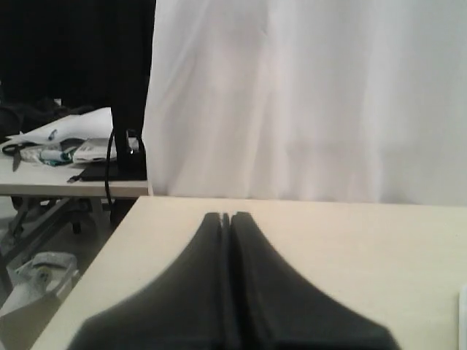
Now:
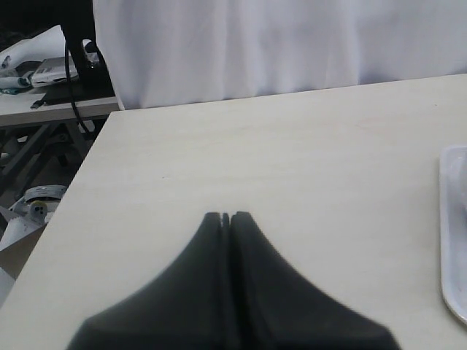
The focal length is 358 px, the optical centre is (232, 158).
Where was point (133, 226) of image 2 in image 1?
hidden
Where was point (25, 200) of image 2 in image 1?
[33, 265]
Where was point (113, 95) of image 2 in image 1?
[145, 179]
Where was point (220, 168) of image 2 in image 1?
hidden
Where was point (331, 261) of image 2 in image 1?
out of view
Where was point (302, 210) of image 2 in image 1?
hidden
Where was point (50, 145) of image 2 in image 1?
[69, 212]
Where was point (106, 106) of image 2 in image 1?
[136, 189]
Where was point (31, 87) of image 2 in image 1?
[71, 162]
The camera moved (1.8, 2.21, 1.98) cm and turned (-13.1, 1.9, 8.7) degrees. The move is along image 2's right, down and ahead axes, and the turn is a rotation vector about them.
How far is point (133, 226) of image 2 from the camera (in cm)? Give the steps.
Match in image 1: hidden, so can't triangulate
Depth by eye: about 37.3 cm
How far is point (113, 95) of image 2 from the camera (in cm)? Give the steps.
Match in image 1: (145, 179)
Lens distortion: small
Without the rotation = (145, 179) rotated by (13.1, -1.9, -8.7) degrees = (129, 111)
Disparity in x = 129 - 113 = 16 px
Pixels from centre = 129 - 232 = -103 px
Depth = (focal length * move right - pixels from centre * move ahead) / disparity = (358 * 1.8 - (-103) * 1.98) / 16 = (644.4 - (-203.94)) / 16 = 848.34 / 16 = 53.0 cm
